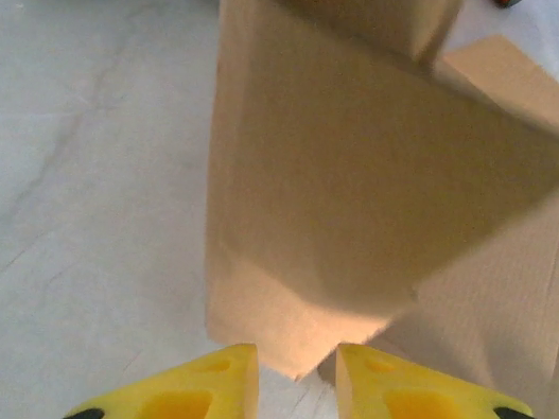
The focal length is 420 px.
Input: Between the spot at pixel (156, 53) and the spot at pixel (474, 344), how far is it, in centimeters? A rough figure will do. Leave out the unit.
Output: 21
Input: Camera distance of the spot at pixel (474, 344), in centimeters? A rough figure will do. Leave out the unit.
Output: 20
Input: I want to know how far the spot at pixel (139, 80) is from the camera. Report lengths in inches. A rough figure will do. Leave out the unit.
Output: 8
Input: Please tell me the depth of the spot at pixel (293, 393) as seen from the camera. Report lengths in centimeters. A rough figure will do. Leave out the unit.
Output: 17
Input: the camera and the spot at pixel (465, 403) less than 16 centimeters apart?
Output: Yep
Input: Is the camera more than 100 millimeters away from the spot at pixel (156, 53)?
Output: Yep
